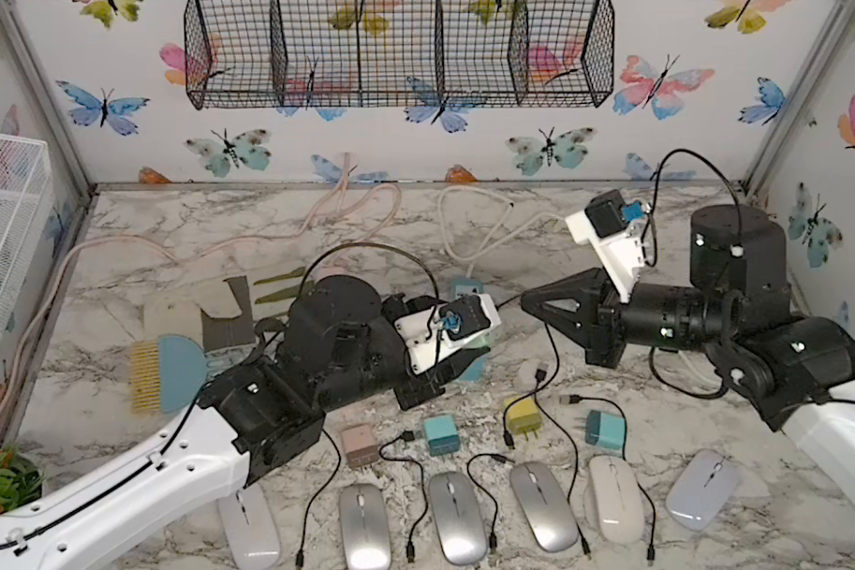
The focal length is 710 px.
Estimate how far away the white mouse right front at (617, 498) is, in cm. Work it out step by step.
Edges: (617, 453), (617, 543)
Physical size ~ 10.8 cm
Apparent size = 543 - 453 = 90 px
Distance from the camera = focal length * physical size / apparent size = 710 * 10.8 / 90 = 85.2 cm
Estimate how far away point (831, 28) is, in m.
1.014
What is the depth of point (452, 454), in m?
0.917
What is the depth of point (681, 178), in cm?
127.6
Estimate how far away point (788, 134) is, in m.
1.154
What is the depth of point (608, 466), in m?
0.894
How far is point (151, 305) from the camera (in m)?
1.073
